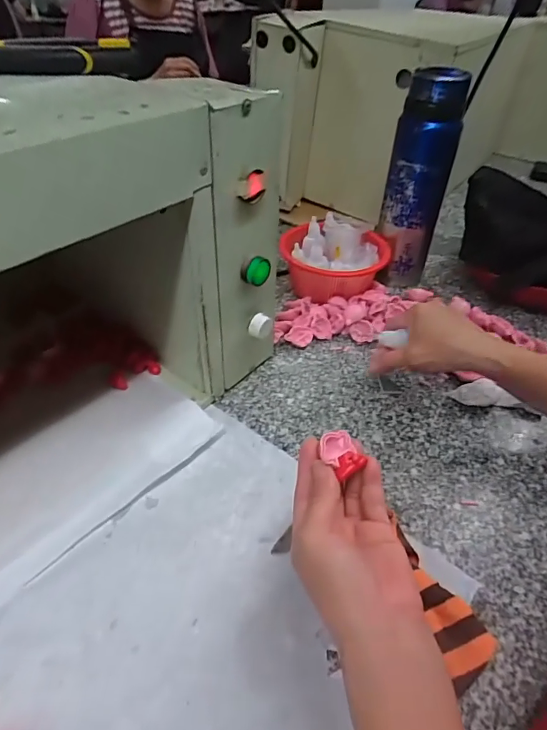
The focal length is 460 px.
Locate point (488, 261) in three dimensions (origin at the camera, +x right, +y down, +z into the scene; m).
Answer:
(0.302, -0.145, 0.640)

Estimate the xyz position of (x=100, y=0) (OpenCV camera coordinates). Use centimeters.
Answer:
(-45.5, -95.8, 120.0)

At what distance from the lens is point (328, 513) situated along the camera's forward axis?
28.9 centimetres

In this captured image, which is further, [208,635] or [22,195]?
[208,635]

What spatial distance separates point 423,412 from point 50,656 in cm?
39.8

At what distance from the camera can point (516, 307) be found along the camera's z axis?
0.654 meters

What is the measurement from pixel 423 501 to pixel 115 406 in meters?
0.313

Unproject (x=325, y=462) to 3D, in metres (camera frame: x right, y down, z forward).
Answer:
(0.035, 0.067, 0.312)

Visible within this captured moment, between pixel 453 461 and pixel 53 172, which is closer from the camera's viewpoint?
pixel 53 172

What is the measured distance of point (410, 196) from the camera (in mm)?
604

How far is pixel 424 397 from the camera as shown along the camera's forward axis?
52.0 centimetres

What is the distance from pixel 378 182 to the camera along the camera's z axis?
0.828 metres

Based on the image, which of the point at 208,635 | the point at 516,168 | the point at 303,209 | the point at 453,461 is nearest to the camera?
the point at 208,635

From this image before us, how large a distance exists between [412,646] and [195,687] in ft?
0.500

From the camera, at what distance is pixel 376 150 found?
784 millimetres

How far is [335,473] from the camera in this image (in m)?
0.310

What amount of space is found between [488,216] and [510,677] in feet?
1.787

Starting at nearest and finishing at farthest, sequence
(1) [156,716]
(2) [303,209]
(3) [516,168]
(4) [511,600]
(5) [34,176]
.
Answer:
(5) [34,176] → (1) [156,716] → (4) [511,600] → (2) [303,209] → (3) [516,168]

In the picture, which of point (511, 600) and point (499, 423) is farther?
point (499, 423)

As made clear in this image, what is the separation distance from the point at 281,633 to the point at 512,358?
0.311 m

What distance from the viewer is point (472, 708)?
303mm

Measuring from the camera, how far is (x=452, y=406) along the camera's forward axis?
51.0 centimetres

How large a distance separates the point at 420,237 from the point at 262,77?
1.302ft
